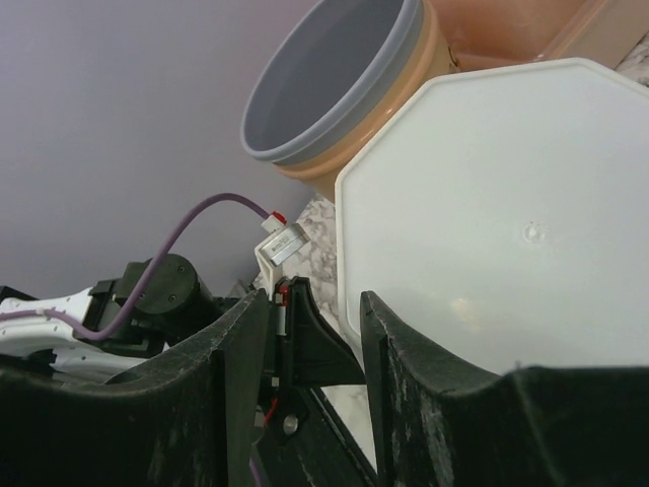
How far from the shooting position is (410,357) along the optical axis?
0.271ft

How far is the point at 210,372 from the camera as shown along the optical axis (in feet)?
0.270

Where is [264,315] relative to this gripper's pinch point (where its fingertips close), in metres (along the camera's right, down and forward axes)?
(-0.018, 0.006, 0.001)

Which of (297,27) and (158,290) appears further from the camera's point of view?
(297,27)

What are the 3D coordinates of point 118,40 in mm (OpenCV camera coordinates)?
(-327, -322, 613)

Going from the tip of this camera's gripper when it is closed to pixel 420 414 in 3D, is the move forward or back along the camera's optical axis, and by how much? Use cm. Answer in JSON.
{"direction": "back", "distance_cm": 9.6}

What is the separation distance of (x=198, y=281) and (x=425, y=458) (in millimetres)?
303

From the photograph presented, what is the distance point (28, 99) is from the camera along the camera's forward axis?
0.594 metres

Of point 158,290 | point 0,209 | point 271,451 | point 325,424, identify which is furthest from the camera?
point 0,209

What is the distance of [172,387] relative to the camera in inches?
2.52

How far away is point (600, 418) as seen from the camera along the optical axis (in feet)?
0.101

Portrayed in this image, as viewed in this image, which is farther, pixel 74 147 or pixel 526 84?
pixel 74 147

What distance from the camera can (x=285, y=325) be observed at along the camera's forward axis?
37.8 centimetres

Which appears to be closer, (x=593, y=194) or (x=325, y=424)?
(x=593, y=194)

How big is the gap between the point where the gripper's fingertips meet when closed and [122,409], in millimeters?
103

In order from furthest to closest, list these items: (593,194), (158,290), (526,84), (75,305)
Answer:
(75,305), (158,290), (526,84), (593,194)

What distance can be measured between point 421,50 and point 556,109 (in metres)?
0.170

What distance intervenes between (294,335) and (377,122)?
0.698 ft

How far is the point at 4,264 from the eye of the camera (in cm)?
66.7

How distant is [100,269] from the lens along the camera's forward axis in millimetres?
741

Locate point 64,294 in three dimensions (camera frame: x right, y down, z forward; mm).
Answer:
(-490, 90, 732)

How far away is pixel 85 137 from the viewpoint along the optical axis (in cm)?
64.7

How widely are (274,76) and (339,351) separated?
1.172 feet

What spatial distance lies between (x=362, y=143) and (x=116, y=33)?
495 mm

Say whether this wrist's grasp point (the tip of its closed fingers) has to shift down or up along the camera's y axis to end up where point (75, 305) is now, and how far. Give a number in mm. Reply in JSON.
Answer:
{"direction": "down", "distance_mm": 44}

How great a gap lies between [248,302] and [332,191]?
312mm

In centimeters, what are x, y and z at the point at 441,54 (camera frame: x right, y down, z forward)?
(10.8, -18.2, 37.3)
